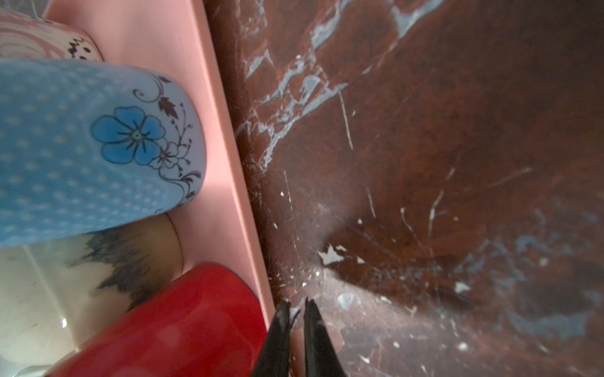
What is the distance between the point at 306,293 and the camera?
0.12m

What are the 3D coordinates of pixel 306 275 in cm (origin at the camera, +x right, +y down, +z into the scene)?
(0.7, 4.3, 11.5)

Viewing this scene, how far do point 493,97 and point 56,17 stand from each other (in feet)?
0.97

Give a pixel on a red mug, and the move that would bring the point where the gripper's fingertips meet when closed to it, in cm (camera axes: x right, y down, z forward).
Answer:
[180,326], offset (-5.8, 1.5, 1.5)

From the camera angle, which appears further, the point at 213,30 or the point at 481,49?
the point at 213,30

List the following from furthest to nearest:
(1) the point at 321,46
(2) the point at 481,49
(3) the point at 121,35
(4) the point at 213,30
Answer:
1. (3) the point at 121,35
2. (4) the point at 213,30
3. (1) the point at 321,46
4. (2) the point at 481,49

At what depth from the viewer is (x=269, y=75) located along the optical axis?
0.10m

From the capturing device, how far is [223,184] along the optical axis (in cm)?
12.7

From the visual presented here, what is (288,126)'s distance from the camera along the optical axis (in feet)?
0.32

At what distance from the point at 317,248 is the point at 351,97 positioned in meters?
0.07

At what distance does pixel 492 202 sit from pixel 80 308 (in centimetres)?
19.3

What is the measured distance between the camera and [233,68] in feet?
0.35

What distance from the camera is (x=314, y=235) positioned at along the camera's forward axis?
4.19 inches

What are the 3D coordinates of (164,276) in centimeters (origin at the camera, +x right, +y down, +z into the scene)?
(-9.5, 5.9, 15.7)

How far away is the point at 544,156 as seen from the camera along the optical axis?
6.1cm

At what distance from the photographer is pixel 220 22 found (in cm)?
10.3

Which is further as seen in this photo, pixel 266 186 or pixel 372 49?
pixel 266 186

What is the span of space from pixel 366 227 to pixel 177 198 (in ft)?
0.35
